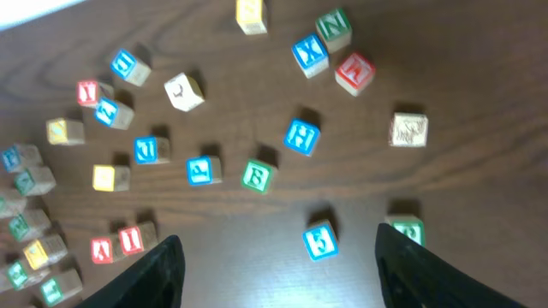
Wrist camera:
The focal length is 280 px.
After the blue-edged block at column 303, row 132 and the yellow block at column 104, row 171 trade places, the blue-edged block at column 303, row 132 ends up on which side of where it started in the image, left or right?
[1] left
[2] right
[1]
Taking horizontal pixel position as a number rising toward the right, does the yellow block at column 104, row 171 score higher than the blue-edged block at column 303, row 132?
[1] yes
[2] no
[2]
